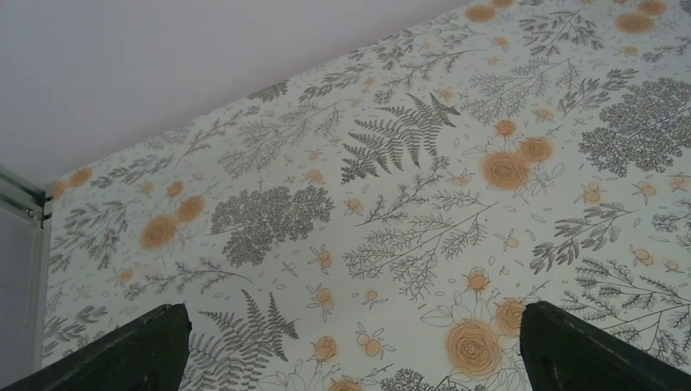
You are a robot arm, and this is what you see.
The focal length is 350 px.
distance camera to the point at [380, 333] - 28.6 cm
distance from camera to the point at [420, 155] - 37.4 cm
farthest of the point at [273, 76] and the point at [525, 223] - the point at [273, 76]
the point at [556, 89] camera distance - 39.2 cm
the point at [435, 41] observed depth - 46.9 cm
